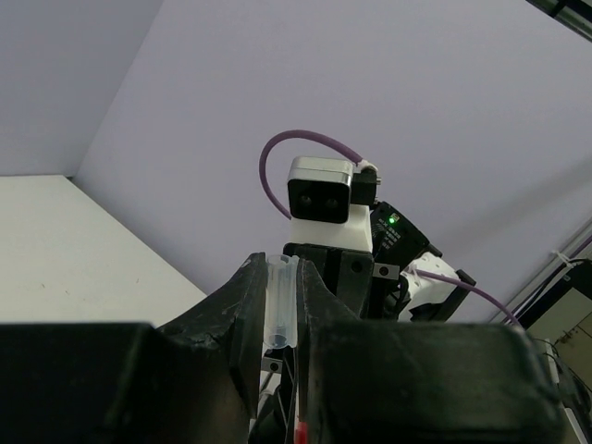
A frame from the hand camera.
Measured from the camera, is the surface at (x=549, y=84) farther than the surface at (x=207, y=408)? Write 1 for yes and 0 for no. 1
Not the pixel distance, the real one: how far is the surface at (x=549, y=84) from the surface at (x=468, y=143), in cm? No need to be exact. 17 centimeters
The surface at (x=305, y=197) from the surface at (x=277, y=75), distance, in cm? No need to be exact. 61 centimeters
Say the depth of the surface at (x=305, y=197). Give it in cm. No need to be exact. 24 centimeters
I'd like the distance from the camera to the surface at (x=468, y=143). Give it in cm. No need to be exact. 70 centimeters
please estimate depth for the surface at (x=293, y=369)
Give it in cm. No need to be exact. 23 centimeters
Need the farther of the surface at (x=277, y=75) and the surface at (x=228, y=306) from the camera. The surface at (x=277, y=75)
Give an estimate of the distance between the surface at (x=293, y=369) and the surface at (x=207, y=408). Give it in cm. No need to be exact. 18 centimeters
